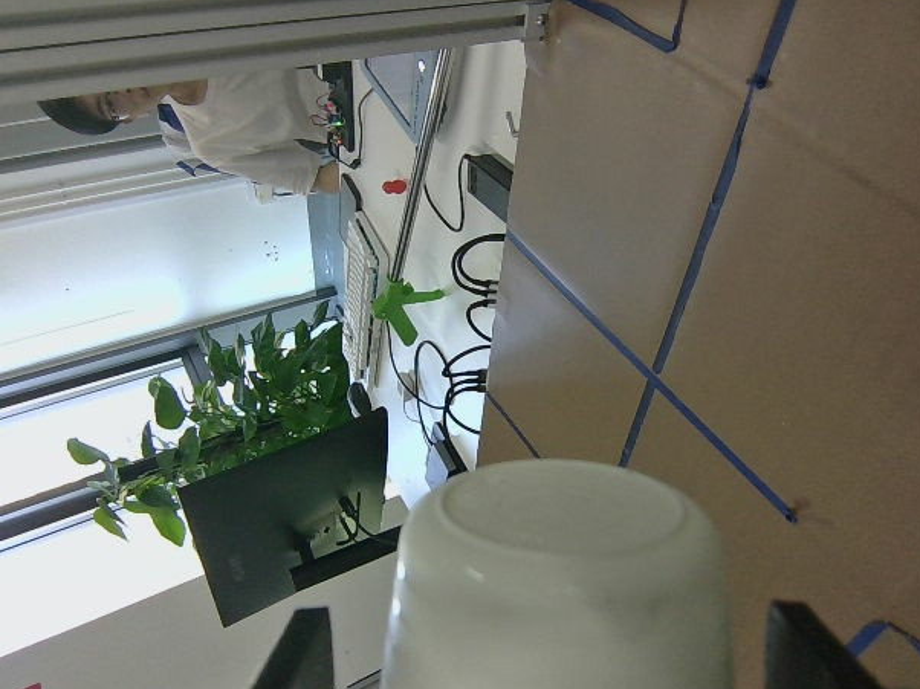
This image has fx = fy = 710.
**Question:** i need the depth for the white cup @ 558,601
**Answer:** 11.5 centimeters

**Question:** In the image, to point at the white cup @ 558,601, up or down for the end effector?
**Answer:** up

